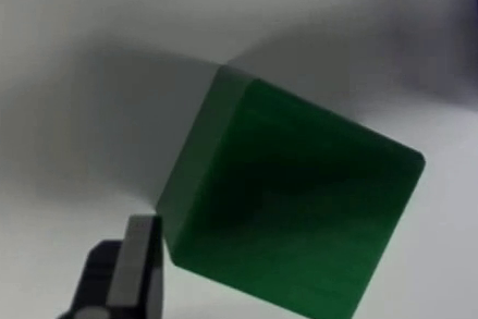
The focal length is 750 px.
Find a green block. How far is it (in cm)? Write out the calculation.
Location: (293, 183)
Edge pixels: (242, 290), (325, 109)
Size in pixels = √((325 − 242)² + (290 − 109)²) = 199 px
Actual size ≈ 4.8 cm
Distance = focal length × actual size / size in pixels = 750 × 4.8 / 199 = 18.1 cm
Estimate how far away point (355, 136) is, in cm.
17.9
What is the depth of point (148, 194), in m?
0.225
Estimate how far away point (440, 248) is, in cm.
24.4
